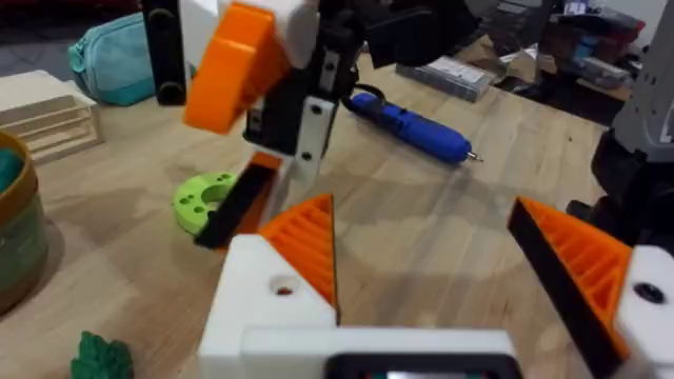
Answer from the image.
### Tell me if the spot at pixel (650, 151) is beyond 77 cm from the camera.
no

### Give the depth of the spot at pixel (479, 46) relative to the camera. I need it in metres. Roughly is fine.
1.38 m

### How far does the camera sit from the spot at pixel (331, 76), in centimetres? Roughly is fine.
24 cm

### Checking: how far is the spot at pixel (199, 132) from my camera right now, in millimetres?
516 mm

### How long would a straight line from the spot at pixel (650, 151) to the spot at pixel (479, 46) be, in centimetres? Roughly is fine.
121 cm

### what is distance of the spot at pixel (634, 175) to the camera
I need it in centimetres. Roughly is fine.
32 cm

